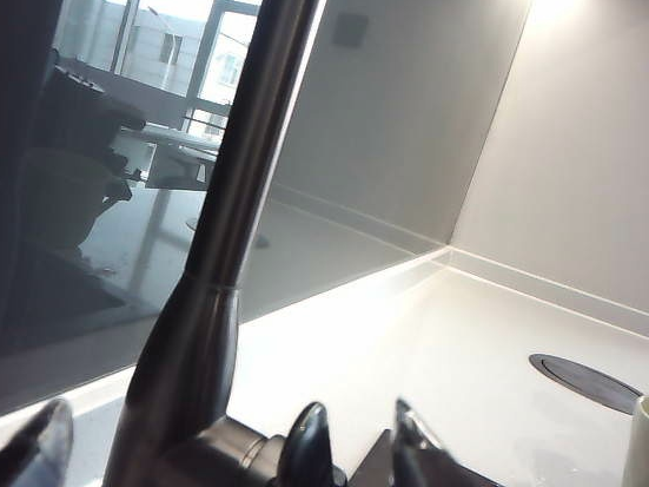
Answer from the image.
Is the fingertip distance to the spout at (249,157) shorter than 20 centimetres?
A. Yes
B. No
A.
